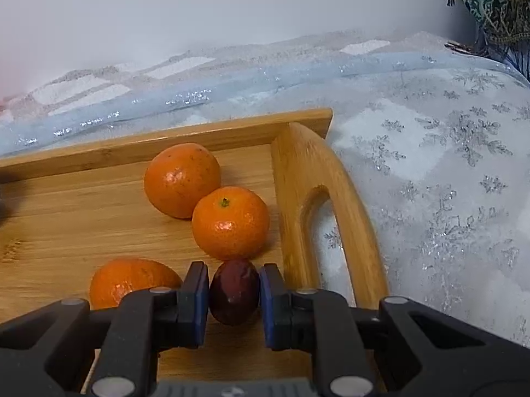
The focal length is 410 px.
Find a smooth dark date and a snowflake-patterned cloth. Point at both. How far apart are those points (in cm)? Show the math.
Smooth dark date: pixel (234, 298), depth ≈ 13.2 cm
Snowflake-patterned cloth: pixel (484, 180), depth ≈ 22.6 cm
Offset in the image plane ≈ 16.5 cm
Depth offset = 22.6 - 13.2 = 9.4 cm
Straight-line distance = √(offset in the image plane² + depth offset²) = √(16.5² + 9.4²) = 19.0 cm
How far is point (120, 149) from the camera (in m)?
0.279
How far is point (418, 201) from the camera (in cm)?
22.0
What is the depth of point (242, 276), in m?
0.137
